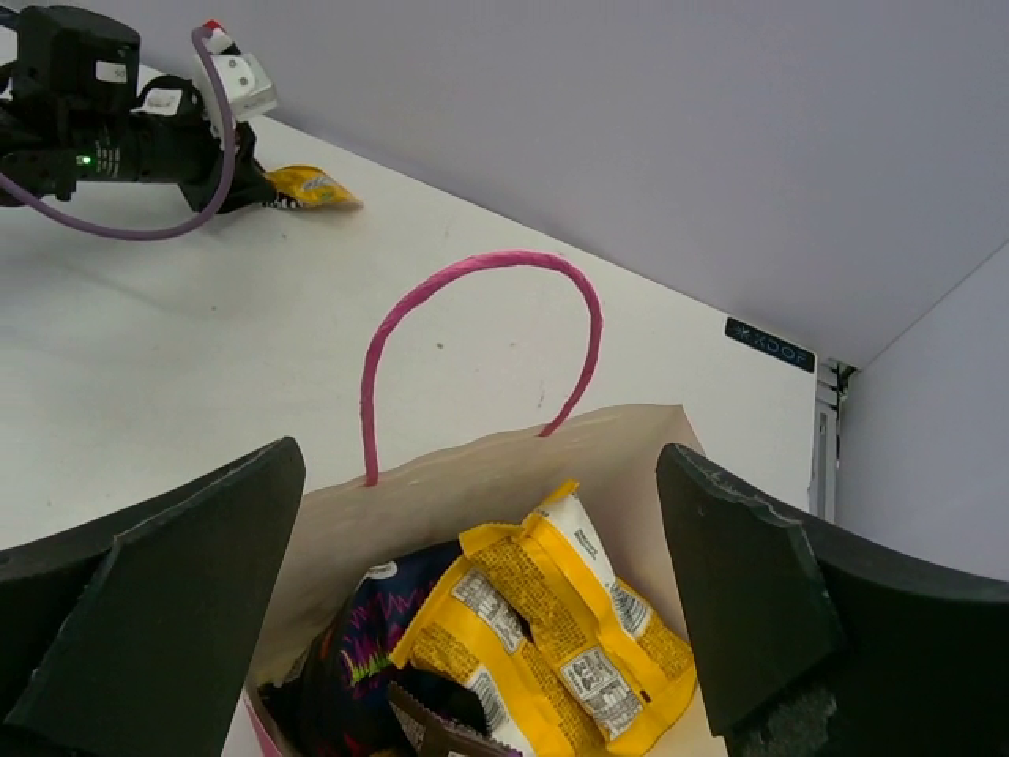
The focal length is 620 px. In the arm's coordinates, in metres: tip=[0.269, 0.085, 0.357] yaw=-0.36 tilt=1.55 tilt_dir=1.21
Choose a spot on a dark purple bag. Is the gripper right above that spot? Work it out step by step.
Dark purple bag: pixel (353, 664)
Where the gripper would land: (419, 635)
Offset right in the picture ≈ -0.027 m
Offset up in the picture ≈ -0.010 m
Picture right, in the arm's axes = (cos(yaw), sin(yaw)) = (cos(-0.36), sin(-0.36)) = (0.936, -0.352)
Picture up, in the arm's axes = (-sin(yaw), cos(yaw)) = (0.352, 0.936)
Move = offset right × picture right + offset up × picture up = -0.027 × (0.936, -0.352) + (-0.010) × (0.352, 0.936) = (-0.029, 0.000) m
New position = tip + move = (0.269, 0.085) + (-0.029, 0.000) = (0.240, 0.085) m
Distance to move = √((-0.029)² + 0.000²) = 0.029 m
Lined up (within 0.02 m)? 0.029 ≥ 0.02, so no
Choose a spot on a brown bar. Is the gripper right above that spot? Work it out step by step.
Brown bar: pixel (451, 735)
Where the gripper would land: (419, 635)
Offset right in the picture ≈ 0.016 m
Offset up in the picture ≈ -0.039 m
Picture right, in the arm's axes = (cos(yaw), sin(yaw)) = (cos(-0.36), sin(-0.36)) = (0.936, -0.352)
Picture up, in the arm's axes = (-sin(yaw), cos(yaw)) = (0.352, 0.936)
Move = offset right × picture right + offset up × picture up = 0.016 × (0.936, -0.352) + (-0.039) × (0.352, 0.936) = (0.001, -0.042) m
New position = tip + move = (0.269, 0.085) + (0.001, -0.042) = (0.270, 0.043) m
Distance to move = √(0.001² + (-0.042)²) = 0.042 m
Lined up (within 0.02 m)? 0.042 ≥ 0.02, so no
